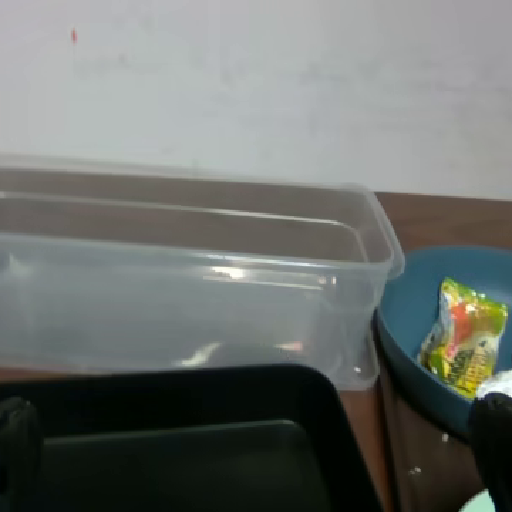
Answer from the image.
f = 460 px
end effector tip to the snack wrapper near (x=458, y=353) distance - 27.6 centimeters
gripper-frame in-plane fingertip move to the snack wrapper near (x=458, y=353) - 14.7 centimeters to the right / 13.3 centimeters down
